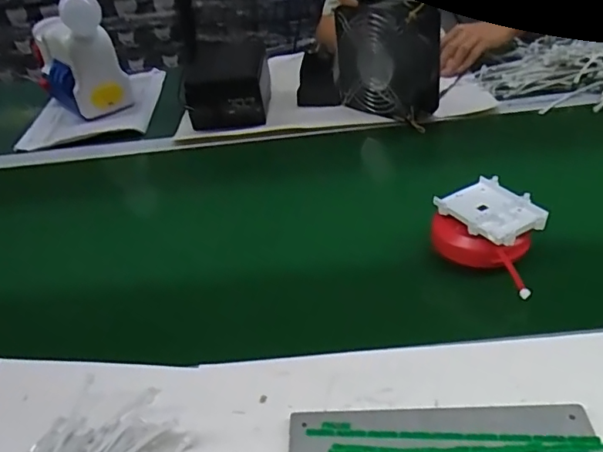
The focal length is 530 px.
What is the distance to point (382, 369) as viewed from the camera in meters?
0.408

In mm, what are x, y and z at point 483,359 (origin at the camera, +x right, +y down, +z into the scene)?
(138, 101, 406)

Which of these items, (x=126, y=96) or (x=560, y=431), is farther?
(x=126, y=96)

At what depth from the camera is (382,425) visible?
1.204 ft

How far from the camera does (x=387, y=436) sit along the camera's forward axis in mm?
357

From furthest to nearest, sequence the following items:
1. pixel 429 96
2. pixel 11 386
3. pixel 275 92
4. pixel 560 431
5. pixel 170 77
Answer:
pixel 170 77
pixel 275 92
pixel 429 96
pixel 11 386
pixel 560 431

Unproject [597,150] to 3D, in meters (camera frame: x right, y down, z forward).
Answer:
(0.515, -0.132, 0.931)

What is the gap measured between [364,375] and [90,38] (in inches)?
29.12

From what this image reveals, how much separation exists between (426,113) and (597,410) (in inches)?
19.29

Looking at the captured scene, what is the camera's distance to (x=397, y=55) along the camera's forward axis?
731mm

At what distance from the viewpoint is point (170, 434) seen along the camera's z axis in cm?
36.6

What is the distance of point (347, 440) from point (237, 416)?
83mm

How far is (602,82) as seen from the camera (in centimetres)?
79.7

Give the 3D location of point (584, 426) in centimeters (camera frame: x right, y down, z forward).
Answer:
(18.6, 13.2, 35.1)

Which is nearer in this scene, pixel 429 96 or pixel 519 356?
pixel 519 356

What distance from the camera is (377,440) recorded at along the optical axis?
1.164 ft

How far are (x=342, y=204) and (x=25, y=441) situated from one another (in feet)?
2.189

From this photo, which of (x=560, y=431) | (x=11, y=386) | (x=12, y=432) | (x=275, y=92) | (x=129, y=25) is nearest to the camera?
(x=560, y=431)

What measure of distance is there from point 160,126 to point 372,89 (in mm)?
369

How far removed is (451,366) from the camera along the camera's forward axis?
40.4 centimetres

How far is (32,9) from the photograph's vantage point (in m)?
2.323

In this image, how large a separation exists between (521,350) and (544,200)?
2.052 ft

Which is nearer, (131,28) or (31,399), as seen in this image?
(31,399)
